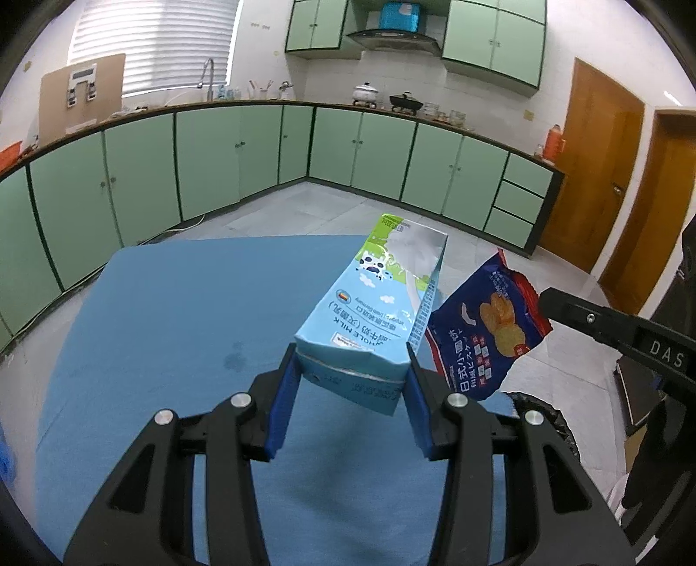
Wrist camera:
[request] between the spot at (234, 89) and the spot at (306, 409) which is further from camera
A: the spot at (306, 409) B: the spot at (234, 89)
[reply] B: the spot at (234, 89)
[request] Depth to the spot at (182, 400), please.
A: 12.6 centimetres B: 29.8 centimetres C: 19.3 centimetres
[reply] C: 19.3 centimetres
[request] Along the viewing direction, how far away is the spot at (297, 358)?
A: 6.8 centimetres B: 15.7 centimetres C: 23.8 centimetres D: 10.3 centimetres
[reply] D: 10.3 centimetres
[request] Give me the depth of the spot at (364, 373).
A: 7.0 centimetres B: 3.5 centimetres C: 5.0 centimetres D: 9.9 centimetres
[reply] D: 9.9 centimetres
